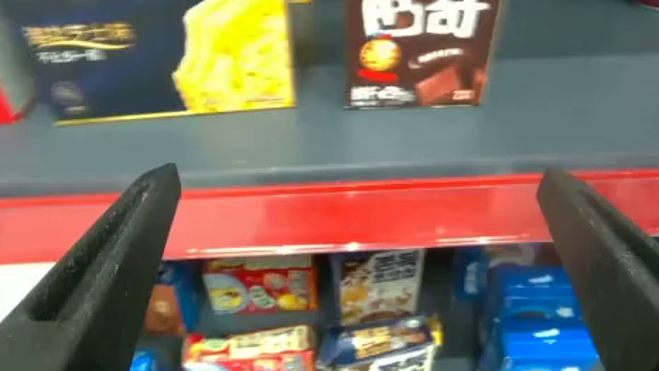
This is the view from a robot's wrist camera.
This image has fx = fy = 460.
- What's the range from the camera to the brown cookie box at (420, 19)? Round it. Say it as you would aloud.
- Ten inches
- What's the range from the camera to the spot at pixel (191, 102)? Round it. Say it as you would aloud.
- Eleven inches
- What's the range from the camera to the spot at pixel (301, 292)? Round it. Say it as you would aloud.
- Twenty inches
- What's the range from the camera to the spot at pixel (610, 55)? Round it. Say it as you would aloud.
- Thirteen inches
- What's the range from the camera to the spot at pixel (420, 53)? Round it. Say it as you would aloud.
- Ten inches
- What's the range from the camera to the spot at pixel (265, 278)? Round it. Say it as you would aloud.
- Twenty inches
